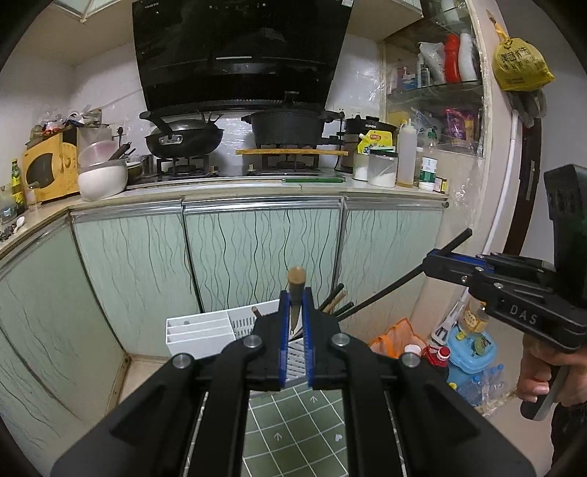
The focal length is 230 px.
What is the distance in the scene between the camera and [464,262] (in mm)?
132

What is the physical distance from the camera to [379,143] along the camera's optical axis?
82.7cm

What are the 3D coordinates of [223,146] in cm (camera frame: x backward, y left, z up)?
(-101.8, 34.9, 48.1)

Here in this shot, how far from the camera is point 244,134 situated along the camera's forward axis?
101.8 centimetres

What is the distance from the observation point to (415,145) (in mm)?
665

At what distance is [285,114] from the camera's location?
0.698 meters

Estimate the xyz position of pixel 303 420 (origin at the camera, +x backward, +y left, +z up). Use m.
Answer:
(-0.323, -0.019, -0.328)

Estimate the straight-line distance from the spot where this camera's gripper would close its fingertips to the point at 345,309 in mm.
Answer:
200

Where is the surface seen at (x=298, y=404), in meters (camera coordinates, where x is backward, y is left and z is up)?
(-0.355, -0.010, -0.312)

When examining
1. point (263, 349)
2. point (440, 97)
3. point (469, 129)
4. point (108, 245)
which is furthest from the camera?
point (440, 97)

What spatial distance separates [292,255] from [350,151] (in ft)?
1.764

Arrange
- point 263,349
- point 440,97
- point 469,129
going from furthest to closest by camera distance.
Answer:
point 440,97 > point 469,129 > point 263,349

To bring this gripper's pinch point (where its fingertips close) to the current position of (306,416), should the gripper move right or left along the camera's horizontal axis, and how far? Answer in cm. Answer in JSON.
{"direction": "right", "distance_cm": 2.5}

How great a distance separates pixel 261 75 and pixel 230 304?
37.32 inches

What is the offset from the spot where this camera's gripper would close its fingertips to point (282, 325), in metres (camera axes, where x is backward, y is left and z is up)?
(0.040, 0.004, 0.000)

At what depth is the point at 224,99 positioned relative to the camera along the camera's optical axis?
0.880m

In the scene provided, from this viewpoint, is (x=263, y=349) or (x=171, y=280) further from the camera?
(x=171, y=280)

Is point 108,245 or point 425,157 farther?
point 425,157

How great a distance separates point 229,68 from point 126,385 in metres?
1.462

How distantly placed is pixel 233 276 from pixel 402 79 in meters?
1.233

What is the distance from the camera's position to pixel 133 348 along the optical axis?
0.730m

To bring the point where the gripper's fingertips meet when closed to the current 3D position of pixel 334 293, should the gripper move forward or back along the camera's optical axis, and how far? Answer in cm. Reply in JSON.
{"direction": "forward", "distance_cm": 18.2}

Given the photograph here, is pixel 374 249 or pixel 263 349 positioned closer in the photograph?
pixel 263 349

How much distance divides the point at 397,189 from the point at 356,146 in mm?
306

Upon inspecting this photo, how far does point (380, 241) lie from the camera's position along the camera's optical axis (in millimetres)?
697

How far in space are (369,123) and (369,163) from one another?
0.288 m

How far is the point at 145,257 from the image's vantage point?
583 millimetres
